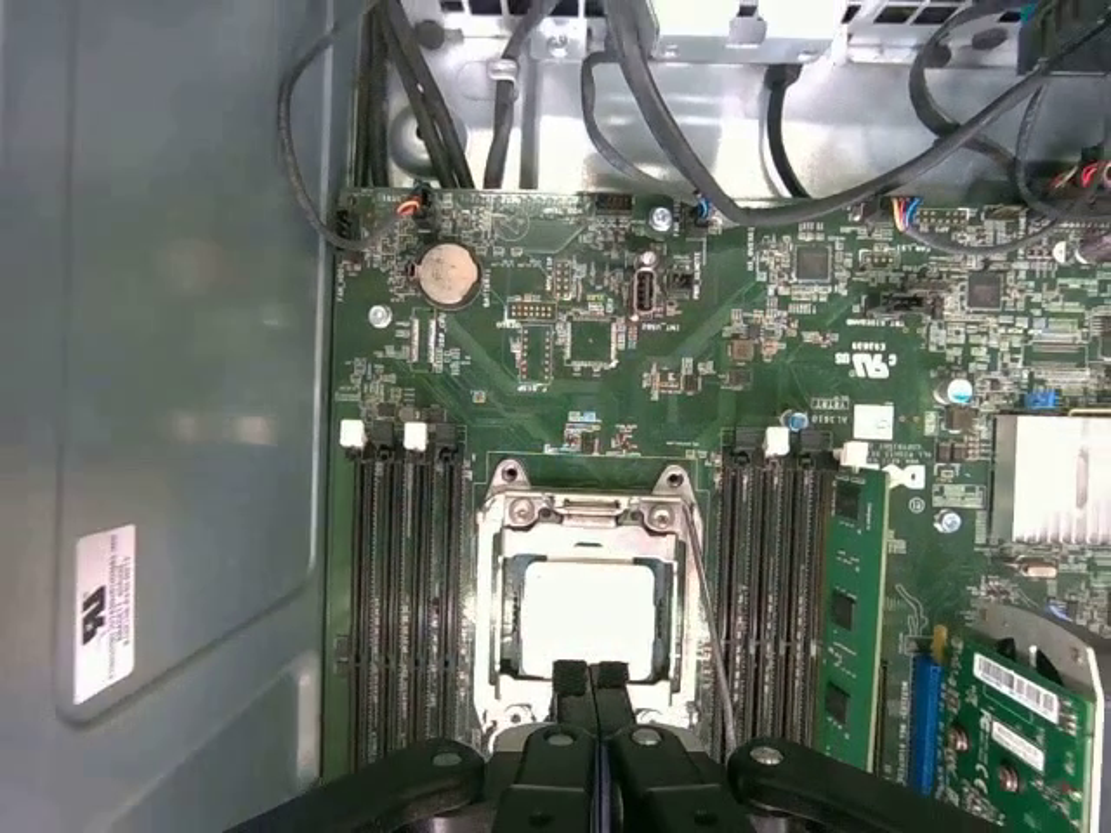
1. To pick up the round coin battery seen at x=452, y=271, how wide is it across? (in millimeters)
20 millimeters.
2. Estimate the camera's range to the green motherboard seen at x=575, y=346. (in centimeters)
23.4 centimeters.
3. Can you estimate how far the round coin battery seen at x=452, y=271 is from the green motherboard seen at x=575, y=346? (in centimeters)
4.8 centimeters.
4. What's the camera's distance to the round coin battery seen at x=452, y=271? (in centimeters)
22.9 centimeters.
